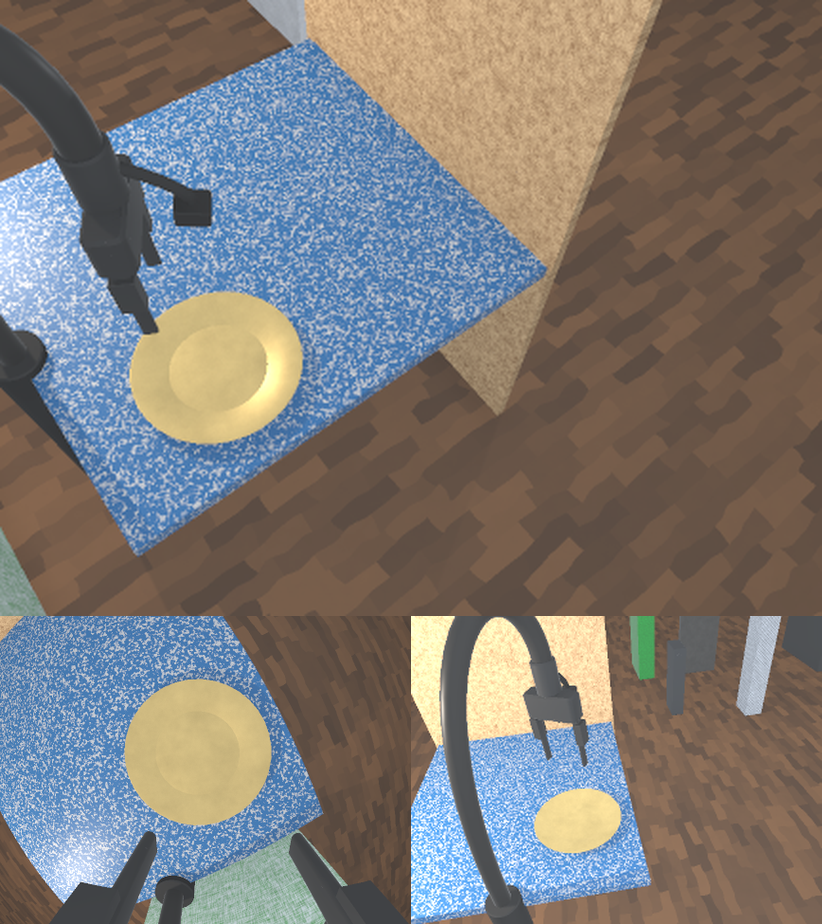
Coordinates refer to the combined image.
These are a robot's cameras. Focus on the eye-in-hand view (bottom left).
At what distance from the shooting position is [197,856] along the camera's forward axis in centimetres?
44.2

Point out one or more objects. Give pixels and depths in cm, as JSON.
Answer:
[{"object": "plate", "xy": [198, 751], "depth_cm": 40.2}]

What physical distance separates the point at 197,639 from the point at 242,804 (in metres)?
0.32

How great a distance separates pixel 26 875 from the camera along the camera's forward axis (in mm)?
1206

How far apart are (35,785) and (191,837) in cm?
38.8

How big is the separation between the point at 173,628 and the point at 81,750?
0.989 feet

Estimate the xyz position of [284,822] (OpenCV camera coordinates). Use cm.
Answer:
(16.3, 10.7, 42.9)

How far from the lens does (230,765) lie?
1.331ft

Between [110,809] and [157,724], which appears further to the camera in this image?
[110,809]

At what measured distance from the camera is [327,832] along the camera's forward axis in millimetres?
1128

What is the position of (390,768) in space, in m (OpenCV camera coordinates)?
(1.167, -0.018, 1.063)

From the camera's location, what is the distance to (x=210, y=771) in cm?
40.8

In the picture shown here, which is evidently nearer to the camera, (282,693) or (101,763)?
(101,763)

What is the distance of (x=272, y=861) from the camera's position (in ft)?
2.53

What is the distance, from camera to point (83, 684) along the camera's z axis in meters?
0.38

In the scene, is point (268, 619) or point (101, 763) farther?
point (268, 619)

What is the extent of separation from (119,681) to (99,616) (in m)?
0.17

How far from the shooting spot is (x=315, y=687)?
99.5 cm
